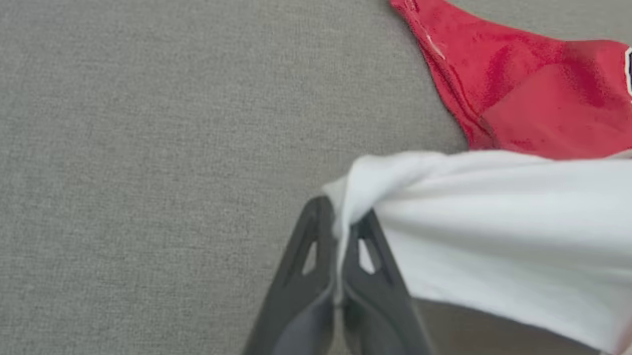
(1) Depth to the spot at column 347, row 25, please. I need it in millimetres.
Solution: 366
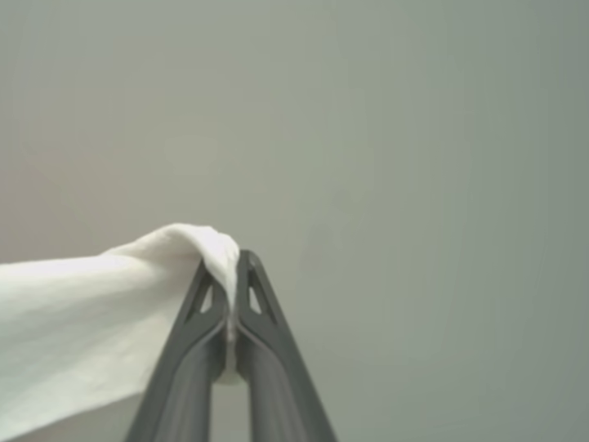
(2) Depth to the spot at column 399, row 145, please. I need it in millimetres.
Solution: 300
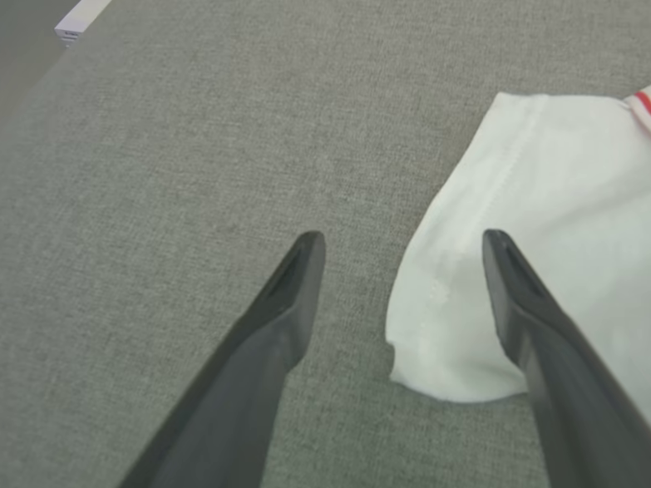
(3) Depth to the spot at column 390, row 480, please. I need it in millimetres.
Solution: 119
